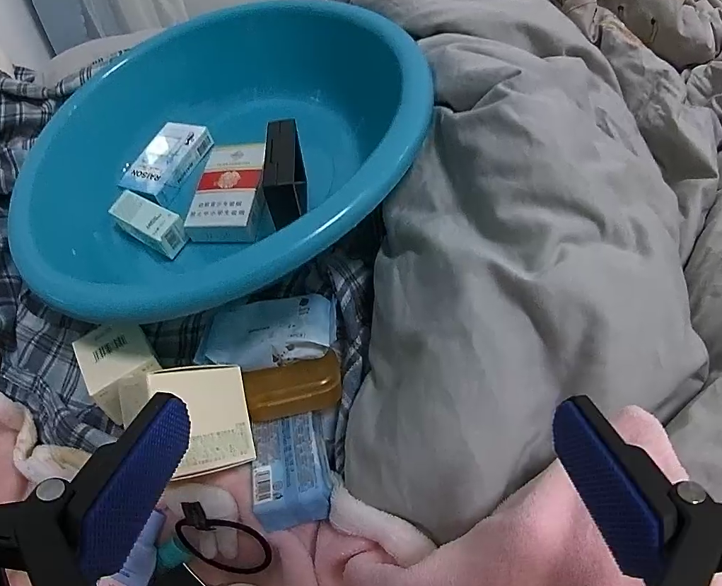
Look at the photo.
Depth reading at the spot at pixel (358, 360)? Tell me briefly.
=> The spot at pixel (358, 360) sits 26 cm from the camera.
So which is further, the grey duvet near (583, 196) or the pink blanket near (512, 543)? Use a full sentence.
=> For the grey duvet near (583, 196) versus the pink blanket near (512, 543), the deeper object is the grey duvet.
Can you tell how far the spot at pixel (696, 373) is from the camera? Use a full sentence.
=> The distance between the lens and the spot at pixel (696, 373) is 17 cm.
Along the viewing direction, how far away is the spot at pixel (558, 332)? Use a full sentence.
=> The estimated depth of the spot at pixel (558, 332) from the camera is 17 cm.
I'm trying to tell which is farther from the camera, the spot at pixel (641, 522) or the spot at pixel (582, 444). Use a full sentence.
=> For the spot at pixel (641, 522) versus the spot at pixel (582, 444), the deeper object is the spot at pixel (582, 444).
